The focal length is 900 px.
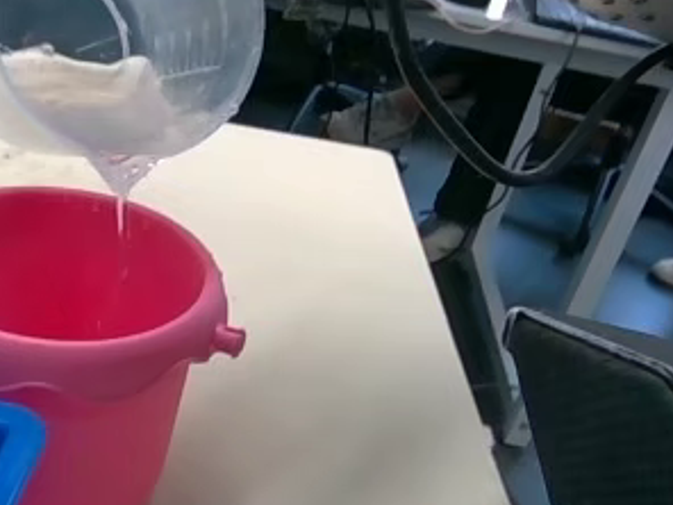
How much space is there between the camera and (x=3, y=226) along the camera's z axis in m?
0.34

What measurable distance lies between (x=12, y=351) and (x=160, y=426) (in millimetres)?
67

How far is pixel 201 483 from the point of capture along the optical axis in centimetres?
36.3

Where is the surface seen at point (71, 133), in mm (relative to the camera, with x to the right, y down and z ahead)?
(-98, -44, 320)

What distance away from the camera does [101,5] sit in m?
0.32

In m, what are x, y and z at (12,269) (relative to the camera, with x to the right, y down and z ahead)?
(-0.131, 0.007, 0.346)

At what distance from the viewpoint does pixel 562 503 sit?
94 mm

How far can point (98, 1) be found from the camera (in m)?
0.32

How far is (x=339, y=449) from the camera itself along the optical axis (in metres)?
0.41

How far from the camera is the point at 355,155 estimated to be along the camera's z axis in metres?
0.76

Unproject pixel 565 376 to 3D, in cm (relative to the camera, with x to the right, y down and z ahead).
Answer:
(2.3, 1.3, 9.4)

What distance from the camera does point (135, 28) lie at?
32.3 cm

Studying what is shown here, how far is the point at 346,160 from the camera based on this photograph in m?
0.75
